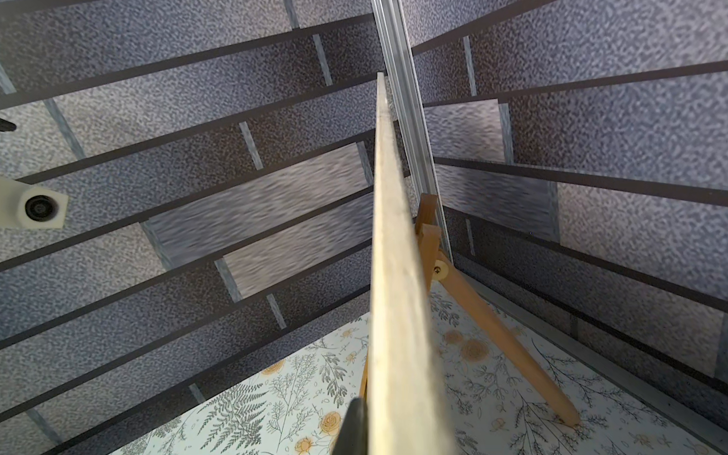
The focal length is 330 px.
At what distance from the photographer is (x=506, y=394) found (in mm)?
382

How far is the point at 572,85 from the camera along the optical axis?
33.1 centimetres

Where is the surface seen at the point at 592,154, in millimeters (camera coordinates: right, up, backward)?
(241, 71, -336)

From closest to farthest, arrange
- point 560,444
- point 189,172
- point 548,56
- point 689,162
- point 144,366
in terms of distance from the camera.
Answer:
1. point 689,162
2. point 560,444
3. point 548,56
4. point 189,172
5. point 144,366

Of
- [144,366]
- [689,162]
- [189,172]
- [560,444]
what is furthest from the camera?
[144,366]

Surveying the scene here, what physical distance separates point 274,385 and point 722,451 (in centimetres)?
51.7

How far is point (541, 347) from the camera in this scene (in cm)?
42.2

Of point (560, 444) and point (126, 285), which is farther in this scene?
point (126, 285)

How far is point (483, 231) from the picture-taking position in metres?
0.550

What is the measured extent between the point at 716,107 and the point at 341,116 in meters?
0.462

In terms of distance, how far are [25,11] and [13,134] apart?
0.445 feet

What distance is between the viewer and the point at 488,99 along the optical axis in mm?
440

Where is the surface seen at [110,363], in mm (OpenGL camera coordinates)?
(-390, -195, -532)

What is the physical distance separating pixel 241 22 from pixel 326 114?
6.59 inches

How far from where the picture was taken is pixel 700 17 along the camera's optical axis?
22.8 cm

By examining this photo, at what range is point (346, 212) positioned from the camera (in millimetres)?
614

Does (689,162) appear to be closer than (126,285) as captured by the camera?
Yes

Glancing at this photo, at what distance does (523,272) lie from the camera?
0.495 metres

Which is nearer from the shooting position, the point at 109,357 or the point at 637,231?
the point at 637,231

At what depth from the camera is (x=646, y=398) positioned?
0.336m

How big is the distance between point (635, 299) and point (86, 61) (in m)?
0.706

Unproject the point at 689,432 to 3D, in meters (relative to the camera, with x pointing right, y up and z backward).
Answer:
(0.311, -0.183, -0.299)

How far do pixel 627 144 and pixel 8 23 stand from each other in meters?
0.686
